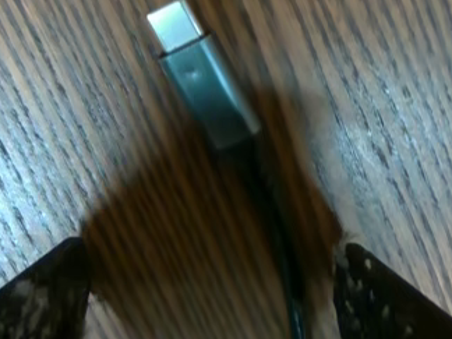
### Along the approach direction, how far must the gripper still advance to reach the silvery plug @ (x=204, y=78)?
0.8 cm

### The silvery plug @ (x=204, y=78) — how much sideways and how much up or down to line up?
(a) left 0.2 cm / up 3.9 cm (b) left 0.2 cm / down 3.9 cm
(a)

